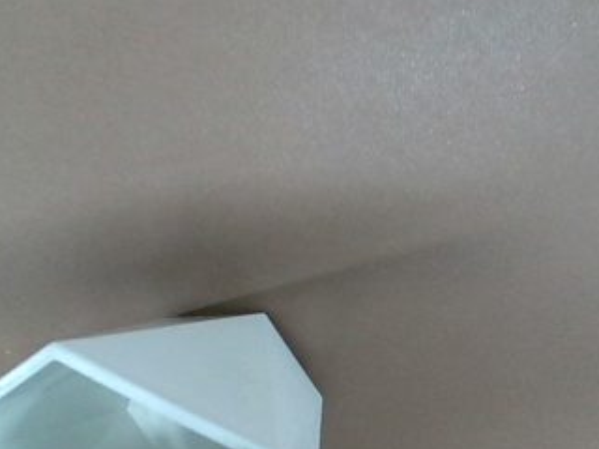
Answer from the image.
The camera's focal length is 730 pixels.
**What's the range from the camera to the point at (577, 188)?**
209 mm

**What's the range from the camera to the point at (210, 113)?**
216 mm

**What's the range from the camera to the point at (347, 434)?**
223 mm

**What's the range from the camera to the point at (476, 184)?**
212 mm

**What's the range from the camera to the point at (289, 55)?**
212 mm

